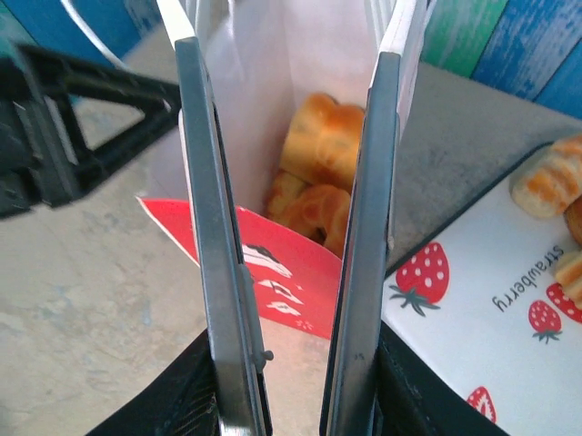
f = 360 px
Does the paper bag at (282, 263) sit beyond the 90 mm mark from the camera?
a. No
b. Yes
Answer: b
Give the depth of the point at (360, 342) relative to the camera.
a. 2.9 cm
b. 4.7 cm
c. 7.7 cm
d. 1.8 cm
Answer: c
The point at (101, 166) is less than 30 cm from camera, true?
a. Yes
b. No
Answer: a
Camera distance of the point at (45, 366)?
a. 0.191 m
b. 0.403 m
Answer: b
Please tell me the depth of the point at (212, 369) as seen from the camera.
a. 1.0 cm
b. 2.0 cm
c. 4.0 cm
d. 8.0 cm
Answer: d
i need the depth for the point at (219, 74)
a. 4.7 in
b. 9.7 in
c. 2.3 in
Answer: b
